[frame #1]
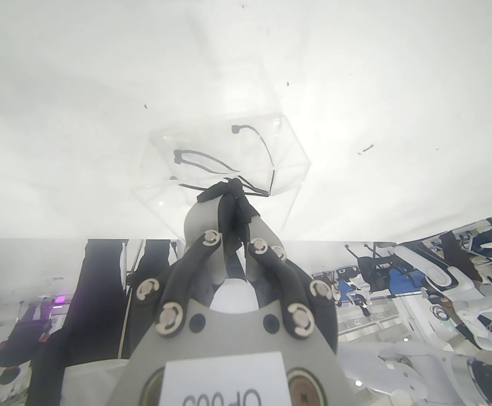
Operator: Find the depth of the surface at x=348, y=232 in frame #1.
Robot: 339 mm from the camera.
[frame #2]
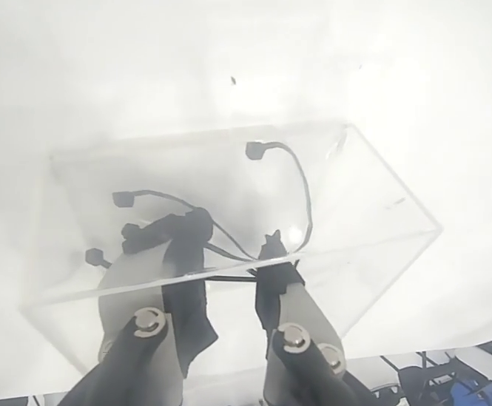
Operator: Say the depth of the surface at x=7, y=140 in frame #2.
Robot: I'd say 79 mm.
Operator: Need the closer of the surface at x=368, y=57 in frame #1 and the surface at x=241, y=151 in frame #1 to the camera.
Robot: The surface at x=368, y=57 in frame #1 is closer to the camera.
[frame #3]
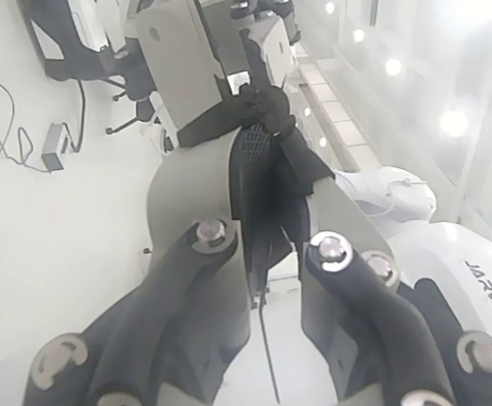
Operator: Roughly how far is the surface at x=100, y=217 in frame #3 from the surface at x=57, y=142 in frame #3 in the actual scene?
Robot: ~887 mm
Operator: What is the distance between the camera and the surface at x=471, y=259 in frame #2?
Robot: I'd estimate 231 mm.
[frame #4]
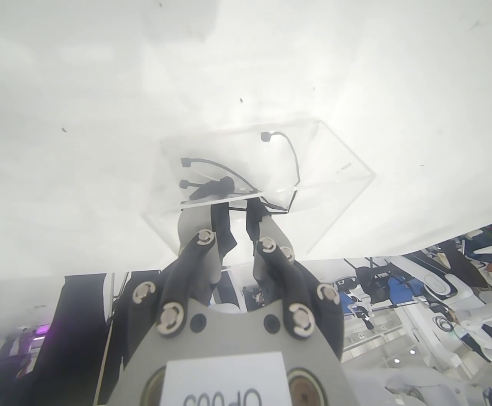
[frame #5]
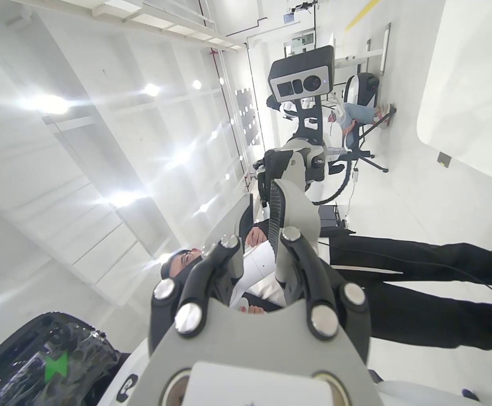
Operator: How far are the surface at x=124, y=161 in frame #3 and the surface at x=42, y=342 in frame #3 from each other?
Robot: Just about 2073 mm.
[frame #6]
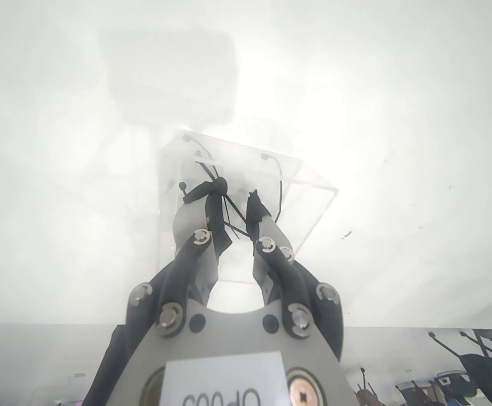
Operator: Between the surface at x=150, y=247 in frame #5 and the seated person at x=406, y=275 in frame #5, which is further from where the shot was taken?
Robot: The surface at x=150, y=247 in frame #5 is the farther one.
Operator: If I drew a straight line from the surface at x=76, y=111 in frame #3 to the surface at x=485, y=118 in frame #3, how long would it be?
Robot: Approximately 4375 mm.
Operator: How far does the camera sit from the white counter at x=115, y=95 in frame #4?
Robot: 69 mm, roughly.
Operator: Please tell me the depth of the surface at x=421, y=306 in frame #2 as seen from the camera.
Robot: Estimated at 282 mm.
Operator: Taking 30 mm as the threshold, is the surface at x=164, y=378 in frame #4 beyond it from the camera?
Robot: yes
